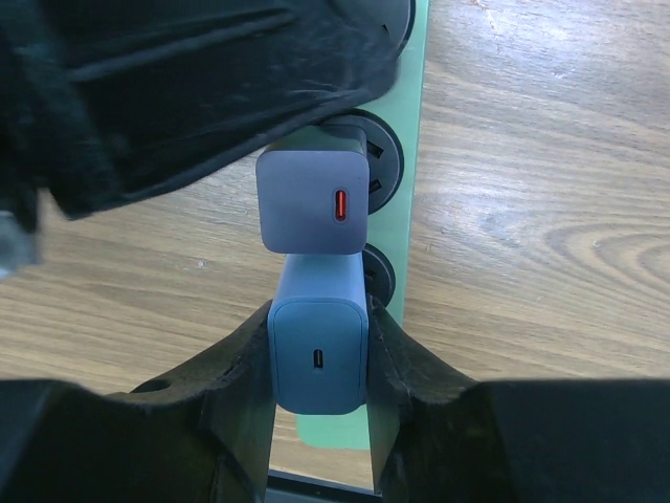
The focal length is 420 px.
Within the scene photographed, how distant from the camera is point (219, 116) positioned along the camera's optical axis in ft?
0.27

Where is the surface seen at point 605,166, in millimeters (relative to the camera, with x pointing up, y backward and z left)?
(35, -164, -108)

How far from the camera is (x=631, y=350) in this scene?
203mm

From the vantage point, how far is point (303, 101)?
0.09 metres

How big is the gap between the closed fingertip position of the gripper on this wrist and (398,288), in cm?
3.0

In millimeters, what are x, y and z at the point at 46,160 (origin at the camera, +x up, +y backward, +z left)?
(15, -66, 47)

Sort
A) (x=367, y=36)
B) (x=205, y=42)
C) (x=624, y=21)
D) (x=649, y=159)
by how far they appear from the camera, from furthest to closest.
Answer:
(x=649, y=159), (x=624, y=21), (x=367, y=36), (x=205, y=42)

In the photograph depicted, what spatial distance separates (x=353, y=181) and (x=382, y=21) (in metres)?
0.05

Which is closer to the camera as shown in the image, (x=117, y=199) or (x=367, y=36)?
(x=117, y=199)

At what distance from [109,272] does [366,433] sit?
0.474 feet

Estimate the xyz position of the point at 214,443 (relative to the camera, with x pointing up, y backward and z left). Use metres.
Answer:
(-0.032, -0.069, 0.021)

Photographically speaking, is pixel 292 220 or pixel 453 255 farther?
pixel 453 255

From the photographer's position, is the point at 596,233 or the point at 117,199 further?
the point at 596,233

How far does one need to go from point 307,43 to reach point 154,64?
0.03m

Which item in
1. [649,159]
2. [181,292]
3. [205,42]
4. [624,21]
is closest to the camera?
[205,42]

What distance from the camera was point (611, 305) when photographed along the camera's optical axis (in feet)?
0.63

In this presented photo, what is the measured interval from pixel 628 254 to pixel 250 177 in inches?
6.61

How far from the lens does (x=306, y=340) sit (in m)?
0.11

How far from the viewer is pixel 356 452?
246 mm

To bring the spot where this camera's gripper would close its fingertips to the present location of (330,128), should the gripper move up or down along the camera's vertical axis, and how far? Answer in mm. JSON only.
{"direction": "up", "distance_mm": 57}

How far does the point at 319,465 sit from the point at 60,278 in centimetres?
18.1

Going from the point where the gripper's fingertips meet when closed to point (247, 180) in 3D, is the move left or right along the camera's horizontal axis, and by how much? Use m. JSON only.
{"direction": "left", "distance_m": 0.033}

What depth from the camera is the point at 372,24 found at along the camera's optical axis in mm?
101

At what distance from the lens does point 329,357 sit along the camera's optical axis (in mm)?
116

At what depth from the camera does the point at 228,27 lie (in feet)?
0.25

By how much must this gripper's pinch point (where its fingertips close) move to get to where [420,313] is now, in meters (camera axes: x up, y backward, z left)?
(-0.009, -0.050, -0.045)

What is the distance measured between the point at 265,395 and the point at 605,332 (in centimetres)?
17.3
